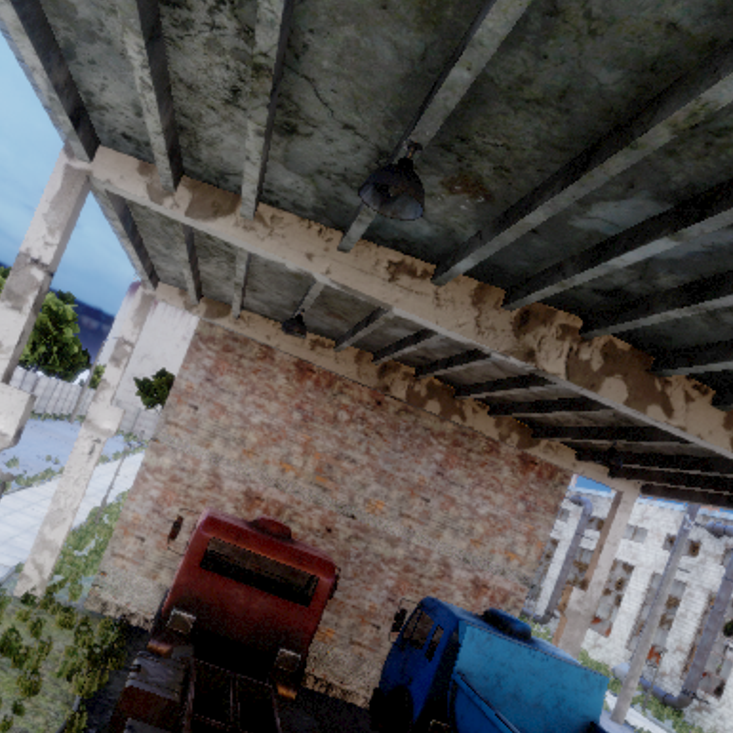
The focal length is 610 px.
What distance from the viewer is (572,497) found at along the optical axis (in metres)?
48.9

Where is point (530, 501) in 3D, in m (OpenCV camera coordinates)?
(4.24, 3.66, 16.53)

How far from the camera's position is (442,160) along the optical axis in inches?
227

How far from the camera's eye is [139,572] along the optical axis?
45.9ft

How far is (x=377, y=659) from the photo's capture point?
15.2 m

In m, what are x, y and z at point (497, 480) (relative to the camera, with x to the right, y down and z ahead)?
(3.36, 3.08, 16.38)

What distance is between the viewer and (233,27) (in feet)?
15.4

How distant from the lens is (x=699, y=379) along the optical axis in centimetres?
904

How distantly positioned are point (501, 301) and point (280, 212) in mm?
3073

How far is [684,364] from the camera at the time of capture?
26.8 feet

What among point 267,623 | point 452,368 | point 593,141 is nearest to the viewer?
point 593,141

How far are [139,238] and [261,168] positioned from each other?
17.8 ft

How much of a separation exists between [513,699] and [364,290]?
7.55 m

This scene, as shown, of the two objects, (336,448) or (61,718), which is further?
(336,448)

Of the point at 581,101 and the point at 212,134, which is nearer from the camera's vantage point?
the point at 581,101

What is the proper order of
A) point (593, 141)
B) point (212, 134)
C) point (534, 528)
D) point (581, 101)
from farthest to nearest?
point (534, 528), point (212, 134), point (593, 141), point (581, 101)

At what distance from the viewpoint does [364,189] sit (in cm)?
508

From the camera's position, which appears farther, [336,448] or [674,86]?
[336,448]

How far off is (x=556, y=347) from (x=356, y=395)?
7820 mm

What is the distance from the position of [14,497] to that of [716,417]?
21.9 metres

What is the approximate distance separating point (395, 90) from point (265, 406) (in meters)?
11.0

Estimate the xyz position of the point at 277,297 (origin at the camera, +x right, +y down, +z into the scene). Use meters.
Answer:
(-1.88, -1.35, 12.52)

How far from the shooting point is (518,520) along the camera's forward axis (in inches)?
646
